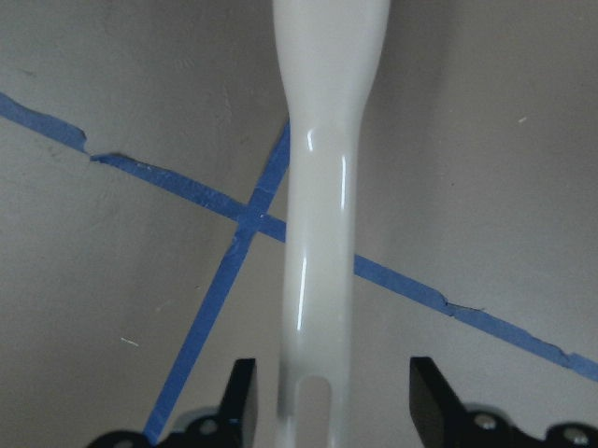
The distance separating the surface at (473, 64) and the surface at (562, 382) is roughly eighteen centimetres.
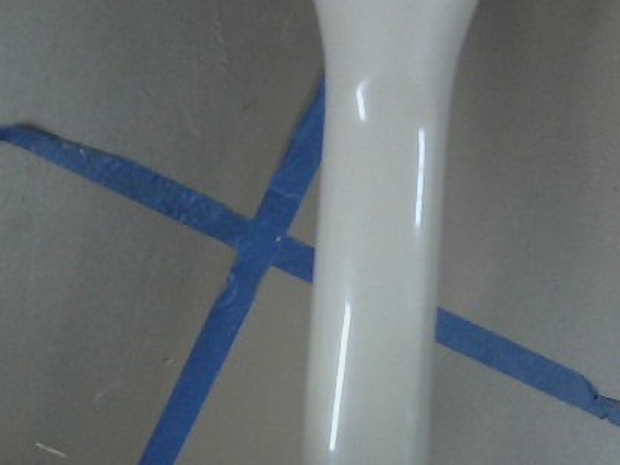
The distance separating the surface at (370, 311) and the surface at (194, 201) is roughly seven centimetres.
